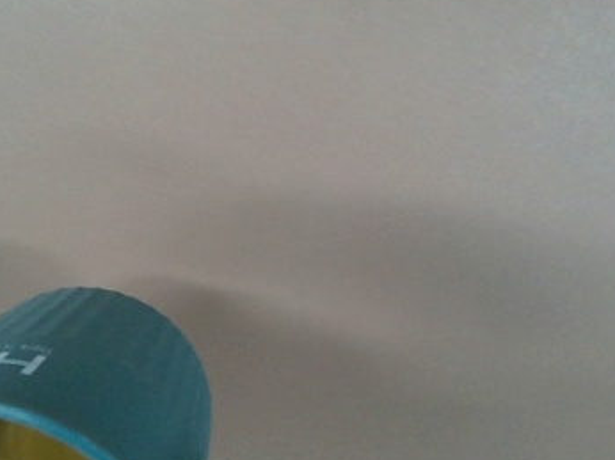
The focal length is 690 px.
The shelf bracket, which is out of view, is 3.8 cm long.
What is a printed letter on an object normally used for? Labelling or branding it
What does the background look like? It is a plain, greyish-beige surface with soft shadows.
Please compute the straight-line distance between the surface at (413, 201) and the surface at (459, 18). ~72 mm.
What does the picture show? A rounded teal object with a pale letter on it sits at the lower left, against a plain greyish surface with soft shadows.
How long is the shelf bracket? 3.8 cm
